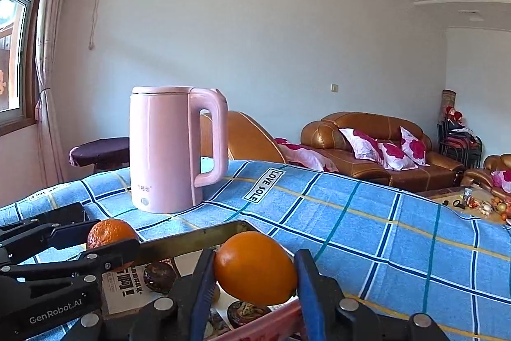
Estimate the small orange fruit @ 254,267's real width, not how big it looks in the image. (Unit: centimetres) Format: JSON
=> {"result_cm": 3.9}
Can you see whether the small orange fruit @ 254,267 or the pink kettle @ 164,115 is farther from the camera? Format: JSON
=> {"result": "pink kettle"}
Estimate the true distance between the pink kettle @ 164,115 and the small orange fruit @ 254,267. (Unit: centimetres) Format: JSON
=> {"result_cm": 34.0}
